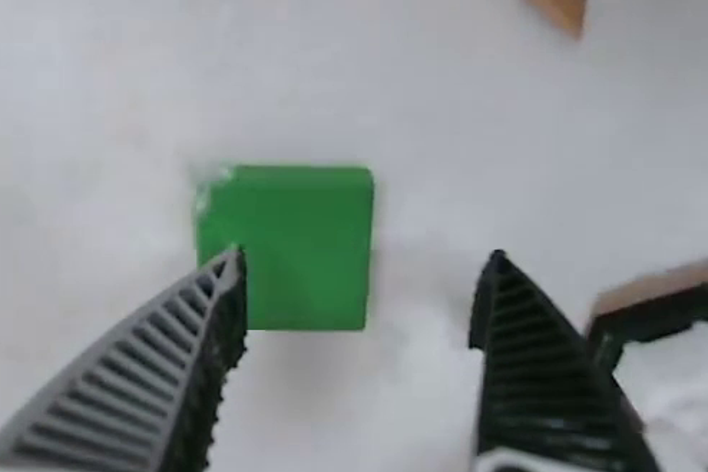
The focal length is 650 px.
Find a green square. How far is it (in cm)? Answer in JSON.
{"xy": [288, 244], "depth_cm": 13.5}
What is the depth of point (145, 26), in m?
0.121
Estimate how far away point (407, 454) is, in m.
0.164
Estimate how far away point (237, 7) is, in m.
0.119
